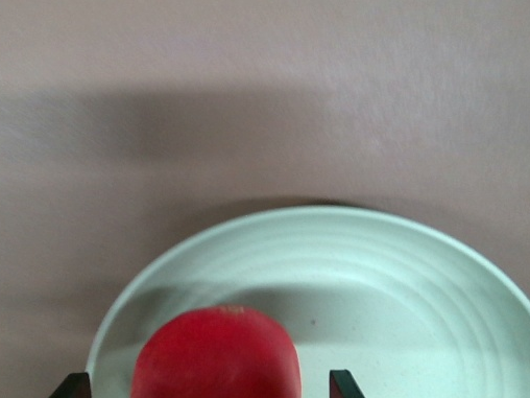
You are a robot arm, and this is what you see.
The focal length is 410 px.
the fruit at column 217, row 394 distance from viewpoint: 14.7 centimetres
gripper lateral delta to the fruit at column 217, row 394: 0.3 centimetres right
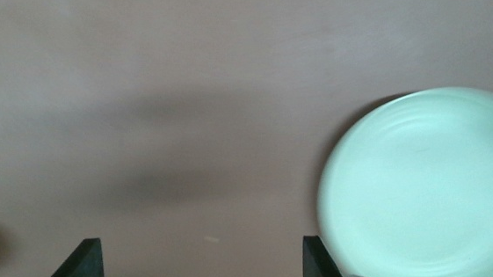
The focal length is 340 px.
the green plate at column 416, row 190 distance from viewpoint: 35.8 centimetres
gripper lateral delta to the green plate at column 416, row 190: 21.5 centimetres right
